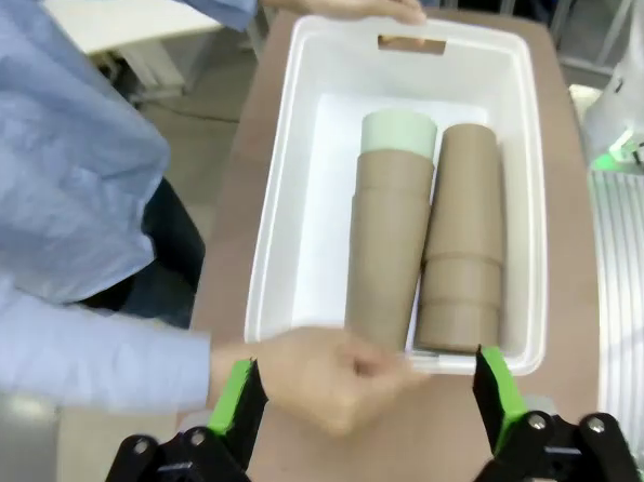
> 500 centimeters — is point (142, 77) closer than that to the camera? Return a boolean.
True
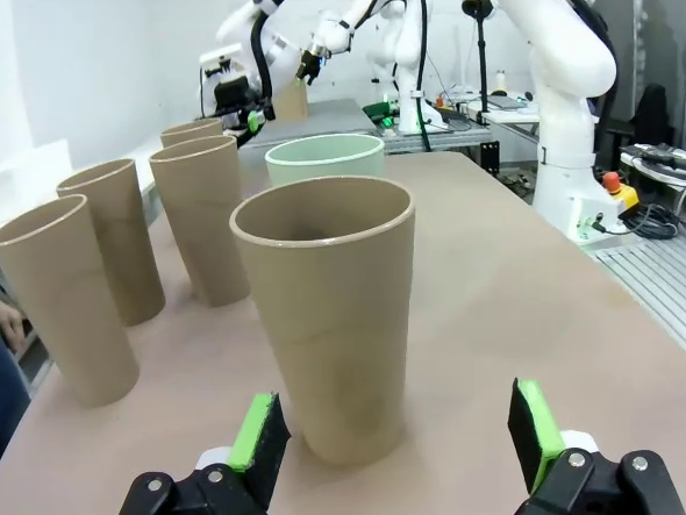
> 16 centimeters — is point (143, 512) closer than that to the camera? Return a boolean.
True
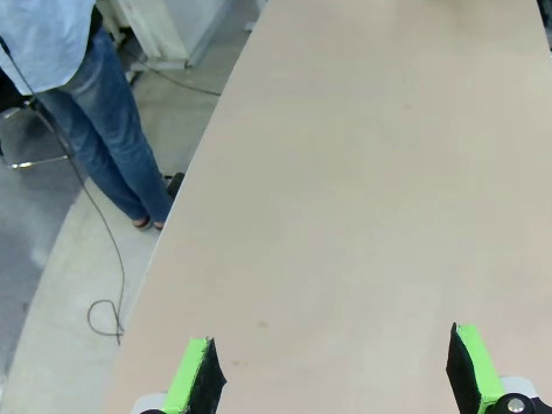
> 30 centimeters — is point (497, 71) closer than that to the camera? Return a boolean.
False
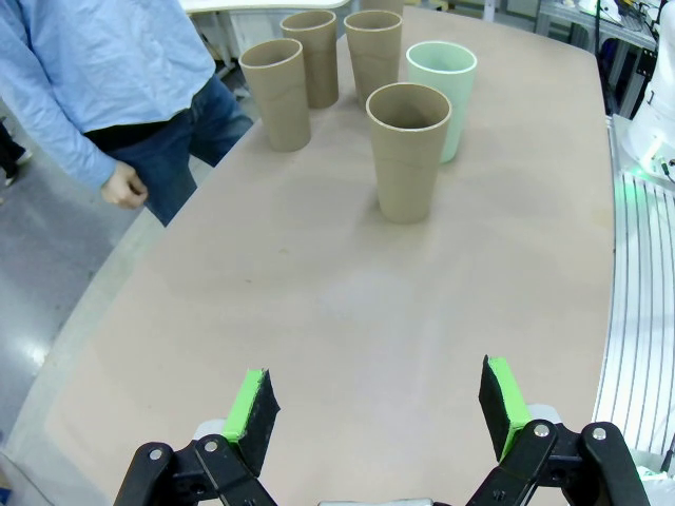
> 100 centimeters — is point (209, 207) closer than that to the camera? Return a boolean.
True
